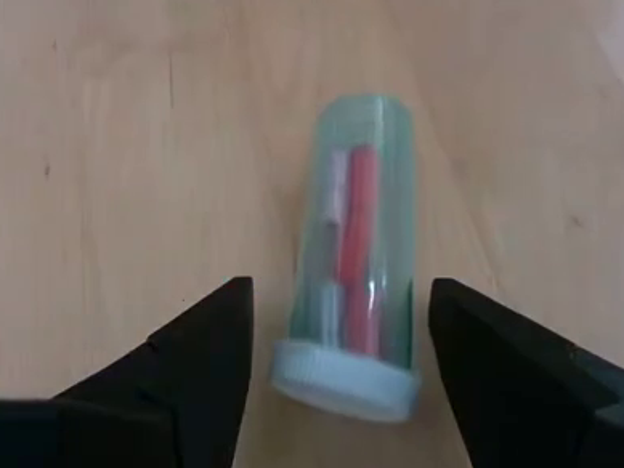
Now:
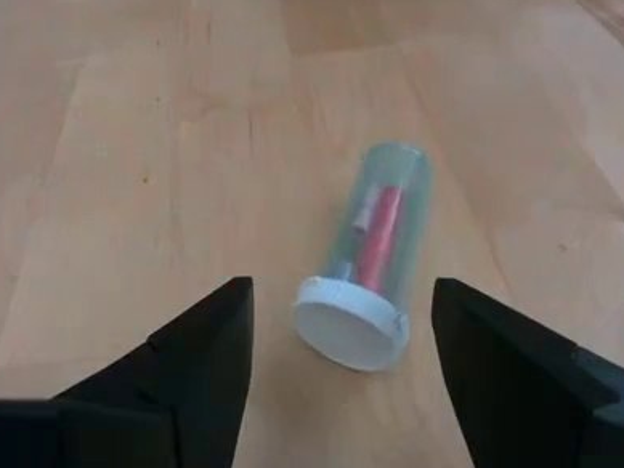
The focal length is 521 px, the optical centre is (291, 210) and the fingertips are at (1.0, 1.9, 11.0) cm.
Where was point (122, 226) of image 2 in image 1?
[25, 242]
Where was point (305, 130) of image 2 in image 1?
[241, 72]
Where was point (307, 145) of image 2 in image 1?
[244, 95]
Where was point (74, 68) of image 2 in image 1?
out of view
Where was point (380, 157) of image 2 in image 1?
[344, 112]
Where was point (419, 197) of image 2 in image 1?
[401, 165]
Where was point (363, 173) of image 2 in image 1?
[322, 138]
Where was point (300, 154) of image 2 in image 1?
[237, 111]
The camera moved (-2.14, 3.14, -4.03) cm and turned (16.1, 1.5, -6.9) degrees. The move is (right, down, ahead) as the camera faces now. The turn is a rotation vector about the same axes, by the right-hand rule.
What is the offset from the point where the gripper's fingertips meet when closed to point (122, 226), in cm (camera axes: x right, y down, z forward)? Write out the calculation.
Match in image 1: (25, 242)
Lens distortion: small
Corrected for the turn = (25, 242) rotated by (-16.1, -1.5, 6.9) degrees = (-18, 361)
Shift in x = -18 - 122 = -140 px
Pixels from centre = -18 - 291 = -309 px
Depth = (focal length × move right - pixels from centre × move ahead) / shift = (521 × (-2.14) - (-309) × (-4.03)) / (-140) = (-1114.94 - 1245.27) / (-140) = -2360.21 / (-140) = 16.9 cm
Right of the camera = (x - centre x) × depth / focal length = (122 - 291) × 16.9 / 521 = -5.5 cm
Down from the camera = (y - centre y) × depth / focal length = (226 - 210) × 16.9 / 521 = 0.5 cm
From the fingertips = (right, down, depth) - fingertips = (-5.5, 0.5, 16.9) - (1.0, 1.9, 11.0) = (-6.5, -1.4, 5.9) cm
Is that point where the fingertips would close? no
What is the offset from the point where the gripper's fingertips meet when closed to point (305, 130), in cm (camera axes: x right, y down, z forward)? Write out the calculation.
Match in image 1: (241, 72)
Lens distortion: small
Corrected for the turn = (241, 72) rotated by (-16.1, -1.5, 6.9) degrees = (237, 215)
Shift in y = 215 - 130 = 85 px
Pixels from centre = 215 - 210 = 5 px
Depth = (focal length × move down - pixels from centre × move ahead) / shift = (521 × 3.14 - 5 × (-4.03)) / 85 = (1635.94 - (-20.15)) / 85 = 1656.09 / 85 = 19.5 cm
Right of the camera = (x - centre x) × depth / focal length = (305 - 291) × 19.5 / 521 = 0.5 cm
Down from the camera = (y - centre y) × depth / focal length = (130 - 210) × 19.5 / 521 = -3.0 cm
From the fingertips = (right, down, depth) - fingertips = (0.5, -3.0, 19.5) - (1.0, 1.9, 11.0) = (-0.5, -4.9, 8.5) cm
Is that point where the fingertips would close? no
